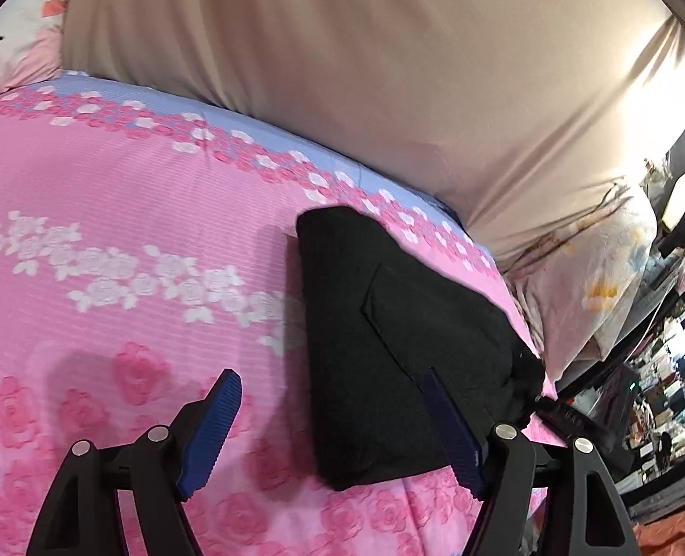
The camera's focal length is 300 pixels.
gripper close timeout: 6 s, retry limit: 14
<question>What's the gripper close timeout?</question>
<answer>The gripper close timeout is 6 s.</answer>
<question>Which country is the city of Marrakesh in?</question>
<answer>Marrakesh is in Morocco.</answer>
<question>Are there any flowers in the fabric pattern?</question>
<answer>Yes, there are.</answer>
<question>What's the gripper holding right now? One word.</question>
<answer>Nothing</answer>
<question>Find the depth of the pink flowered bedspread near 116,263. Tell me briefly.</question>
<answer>About 176 mm.</answer>
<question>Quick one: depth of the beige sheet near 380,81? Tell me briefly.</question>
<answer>About 407 mm from the camera.</answer>
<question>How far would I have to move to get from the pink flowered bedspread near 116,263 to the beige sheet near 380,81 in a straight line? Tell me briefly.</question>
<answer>Roughly 456 mm in a straight line.</answer>
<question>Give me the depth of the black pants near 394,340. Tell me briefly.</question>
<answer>209 mm from the camera.</answer>
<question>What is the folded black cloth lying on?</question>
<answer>A pink floral bed cover</answer>
